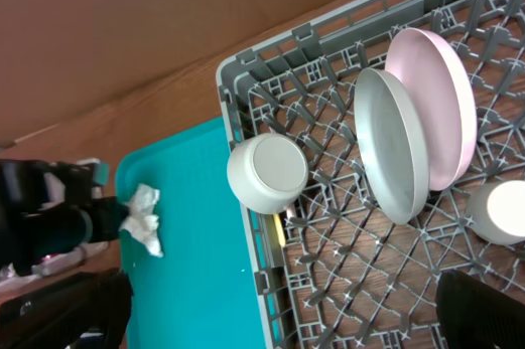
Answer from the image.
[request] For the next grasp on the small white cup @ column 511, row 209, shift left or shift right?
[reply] right
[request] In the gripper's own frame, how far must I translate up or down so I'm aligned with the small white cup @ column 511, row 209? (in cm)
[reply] 10.5 cm down
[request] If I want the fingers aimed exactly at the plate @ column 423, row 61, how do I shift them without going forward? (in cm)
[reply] 15.5 cm to the right; 2.6 cm up
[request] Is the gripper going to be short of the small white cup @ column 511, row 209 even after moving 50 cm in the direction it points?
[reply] no
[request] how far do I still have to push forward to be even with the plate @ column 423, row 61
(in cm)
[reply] about 31.1 cm
